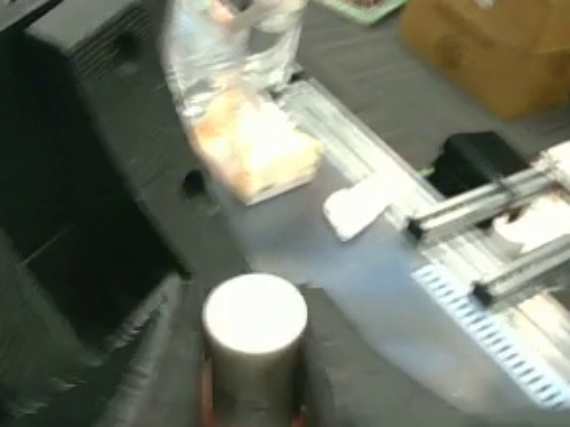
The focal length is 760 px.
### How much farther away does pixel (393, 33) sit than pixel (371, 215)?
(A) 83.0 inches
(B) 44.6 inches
(A) 83.0 inches

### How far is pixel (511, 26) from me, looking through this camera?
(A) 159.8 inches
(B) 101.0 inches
(B) 101.0 inches

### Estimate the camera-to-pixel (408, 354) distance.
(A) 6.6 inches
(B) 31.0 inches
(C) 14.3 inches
(B) 31.0 inches

